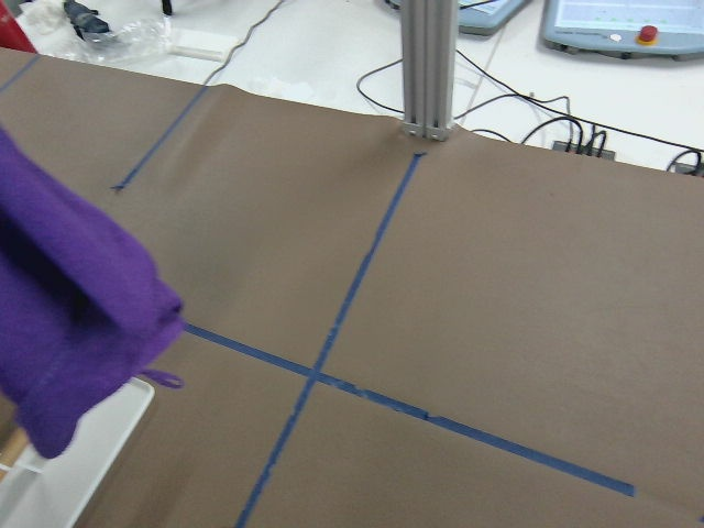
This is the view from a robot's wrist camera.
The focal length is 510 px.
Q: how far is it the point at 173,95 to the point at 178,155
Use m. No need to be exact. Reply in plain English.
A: The actual distance between the point at 173,95 and the point at 178,155 is close to 0.15 metres.
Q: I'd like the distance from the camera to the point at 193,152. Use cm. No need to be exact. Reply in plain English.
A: The depth of the point at 193,152 is 78 centimetres.
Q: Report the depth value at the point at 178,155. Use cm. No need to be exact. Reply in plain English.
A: The point at 178,155 sits 78 centimetres from the camera.
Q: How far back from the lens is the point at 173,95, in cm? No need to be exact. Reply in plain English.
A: Measured from the camera, the point at 173,95 is 86 centimetres away.
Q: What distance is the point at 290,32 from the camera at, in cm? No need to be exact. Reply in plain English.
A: From where the picture was taken, the point at 290,32 is about 110 centimetres away.
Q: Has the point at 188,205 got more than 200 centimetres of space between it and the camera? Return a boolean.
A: False
